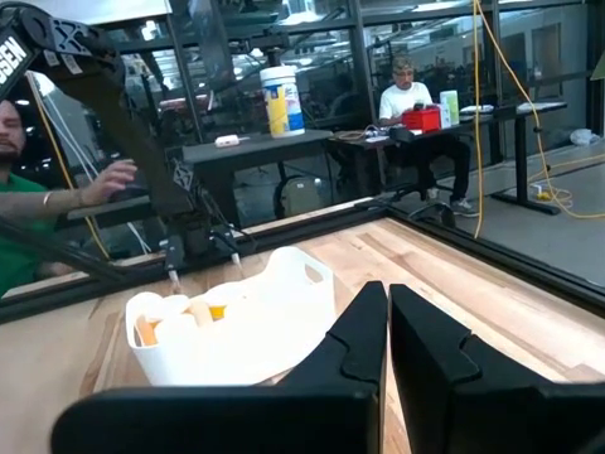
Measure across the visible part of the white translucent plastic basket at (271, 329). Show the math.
Real size ≈ 18.4 cm
Edge pixels: (137, 358), (332, 295)
Apparent size = √((332 - 137)² + (358 - 295)²) = 205 px
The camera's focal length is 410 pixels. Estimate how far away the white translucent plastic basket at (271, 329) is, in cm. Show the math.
Distance = focal length · real size / apparent size = 410 · 18.4 / 205 = 36.8 cm
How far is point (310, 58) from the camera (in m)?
3.391
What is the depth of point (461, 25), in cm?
367.5
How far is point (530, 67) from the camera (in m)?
3.973
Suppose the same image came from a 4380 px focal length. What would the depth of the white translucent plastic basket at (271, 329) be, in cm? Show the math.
Distance = focal length · real size / apparent size = 4380 · 18.4 / 205 = 393.1 cm
